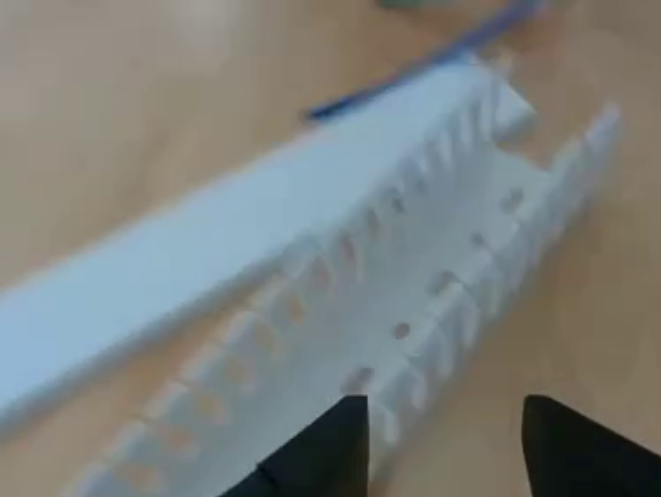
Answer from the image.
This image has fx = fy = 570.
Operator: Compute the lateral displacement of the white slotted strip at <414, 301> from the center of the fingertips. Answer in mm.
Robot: 5 mm to the left
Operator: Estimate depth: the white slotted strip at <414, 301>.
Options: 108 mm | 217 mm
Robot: 217 mm
